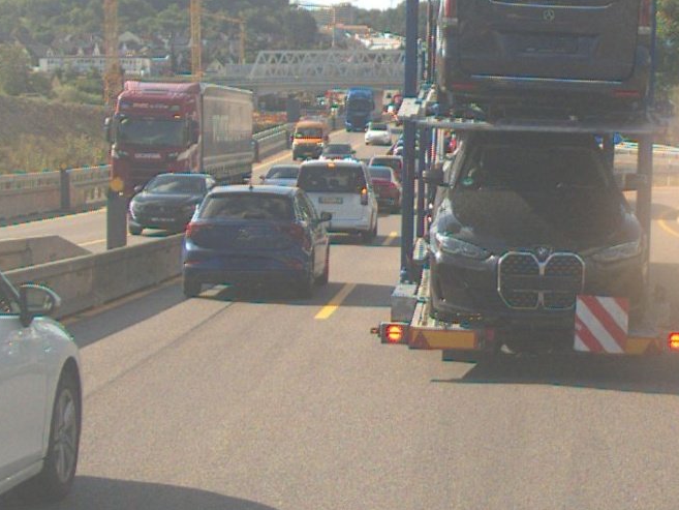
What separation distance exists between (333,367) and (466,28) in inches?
119

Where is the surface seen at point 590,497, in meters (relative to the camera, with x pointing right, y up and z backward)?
(1.29, -1.19, -8.55)

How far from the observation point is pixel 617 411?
11794 mm

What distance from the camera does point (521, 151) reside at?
15203 millimetres

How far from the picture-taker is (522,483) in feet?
29.3

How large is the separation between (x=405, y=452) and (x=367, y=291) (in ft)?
46.0

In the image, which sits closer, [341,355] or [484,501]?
[484,501]

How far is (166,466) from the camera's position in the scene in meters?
9.59

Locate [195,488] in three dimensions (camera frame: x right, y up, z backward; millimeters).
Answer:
(-731, -1150, -8808)

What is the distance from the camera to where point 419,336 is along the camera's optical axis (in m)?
13.5

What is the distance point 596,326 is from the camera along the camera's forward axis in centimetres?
1318

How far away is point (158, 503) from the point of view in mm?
8322

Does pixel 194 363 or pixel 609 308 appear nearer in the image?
pixel 609 308

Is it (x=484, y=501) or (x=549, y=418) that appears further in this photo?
(x=549, y=418)

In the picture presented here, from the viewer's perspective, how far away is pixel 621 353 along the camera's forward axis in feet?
42.9

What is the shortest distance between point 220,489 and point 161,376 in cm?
526

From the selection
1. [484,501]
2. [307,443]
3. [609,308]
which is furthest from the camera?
[609,308]

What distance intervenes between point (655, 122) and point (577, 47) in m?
1.44

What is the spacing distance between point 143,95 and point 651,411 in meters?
44.3

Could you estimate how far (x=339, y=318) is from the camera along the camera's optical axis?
769 inches

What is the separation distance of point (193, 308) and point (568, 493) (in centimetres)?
1259

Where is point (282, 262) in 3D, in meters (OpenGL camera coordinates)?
(-0.71, -0.09, -21.57)

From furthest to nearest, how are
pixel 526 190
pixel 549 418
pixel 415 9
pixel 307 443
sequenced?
pixel 415 9
pixel 526 190
pixel 549 418
pixel 307 443
